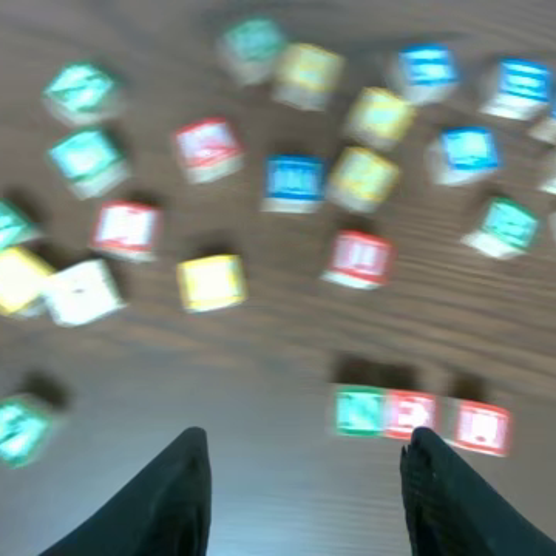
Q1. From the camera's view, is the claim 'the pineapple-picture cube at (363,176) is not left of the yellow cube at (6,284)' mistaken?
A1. no

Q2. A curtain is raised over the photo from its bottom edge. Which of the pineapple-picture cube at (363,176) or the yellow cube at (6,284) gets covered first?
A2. the yellow cube

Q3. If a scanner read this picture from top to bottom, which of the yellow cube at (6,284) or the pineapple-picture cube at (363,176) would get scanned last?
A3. the yellow cube

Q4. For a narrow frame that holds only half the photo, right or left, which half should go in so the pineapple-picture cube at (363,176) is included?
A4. right

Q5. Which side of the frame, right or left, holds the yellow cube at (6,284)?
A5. left

